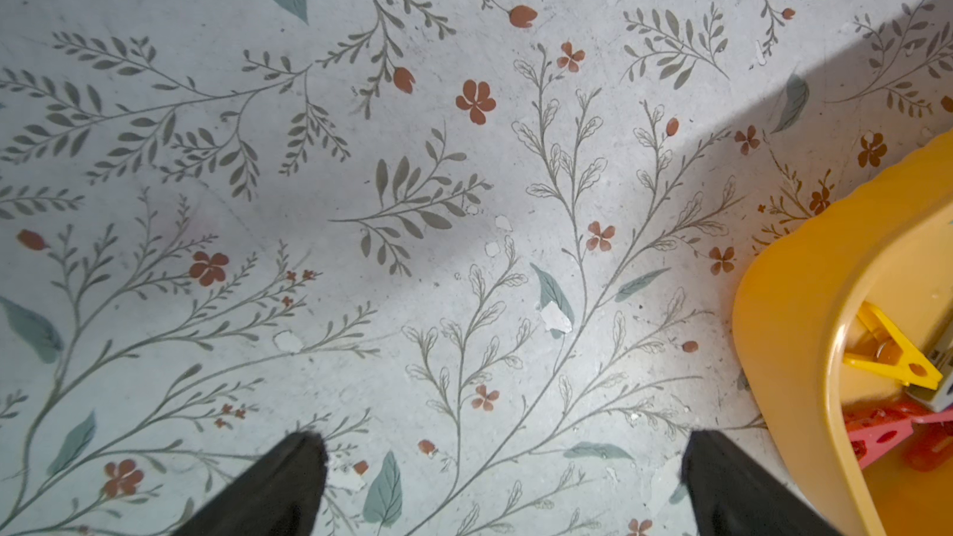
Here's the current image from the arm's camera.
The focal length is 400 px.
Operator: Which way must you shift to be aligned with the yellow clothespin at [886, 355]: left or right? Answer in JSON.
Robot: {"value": "right"}
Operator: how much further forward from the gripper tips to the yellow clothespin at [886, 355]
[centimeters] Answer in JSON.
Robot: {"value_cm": 8.1}
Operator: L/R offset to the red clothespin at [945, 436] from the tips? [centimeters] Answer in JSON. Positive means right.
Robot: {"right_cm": 21.5}
